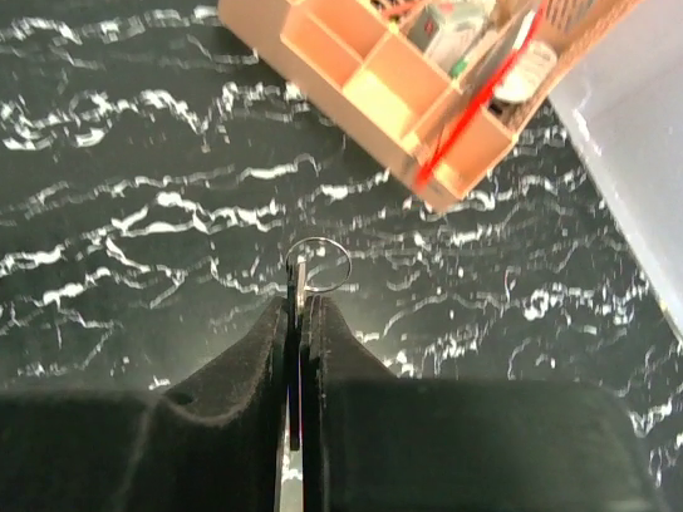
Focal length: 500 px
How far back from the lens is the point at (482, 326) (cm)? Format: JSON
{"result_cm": 50.8}
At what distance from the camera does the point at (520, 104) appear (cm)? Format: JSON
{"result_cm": 60.1}
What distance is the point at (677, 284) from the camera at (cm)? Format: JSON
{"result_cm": 61.5}
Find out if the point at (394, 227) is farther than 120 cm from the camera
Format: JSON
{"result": false}
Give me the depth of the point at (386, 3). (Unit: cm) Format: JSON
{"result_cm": 61.0}
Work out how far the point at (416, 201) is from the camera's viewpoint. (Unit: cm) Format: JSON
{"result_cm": 53.1}
